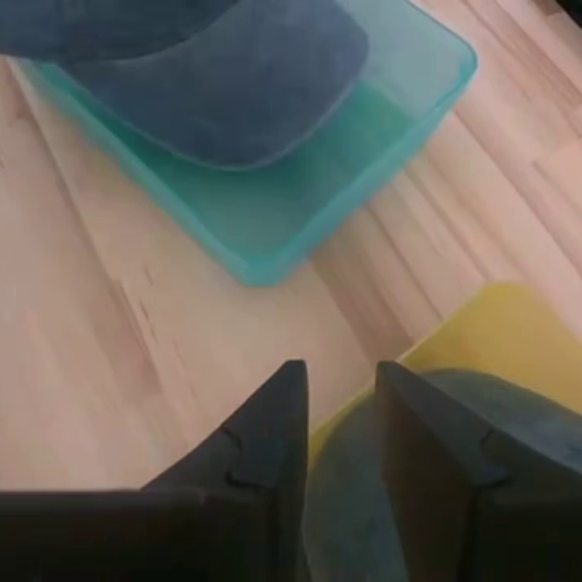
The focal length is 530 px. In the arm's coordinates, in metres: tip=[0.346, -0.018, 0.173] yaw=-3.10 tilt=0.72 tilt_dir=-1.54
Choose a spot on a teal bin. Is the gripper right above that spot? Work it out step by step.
Teal bin: at (317, 227)
Spot straight below the gripper: (313, 449)
Gap right in the image ≈ 0.004 m
Gap up in the image ≈ 0.134 m
Image right, in the arm's axes = (cos(yaw), sin(yaw)) = (cos(-3.10), sin(-3.10)) = (-0.999, -0.042)
Image up, in the arm's axes = (-sin(yaw), cos(yaw)) = (0.042, -0.999)
Move = gap right × image right + gap up × image up = 0.004 × (-0.999, -0.042) + 0.134 × (0.042, -0.999) = (0.002, -0.134) m
New position = tip + move = (0.346, -0.018) + (0.002, -0.134) = (0.348, -0.152) m
Distance to move = √(0.002² + (-0.134)²) = 0.134 m
Lined up (within 0.02 m)? 0.134 ≥ 0.02, so no
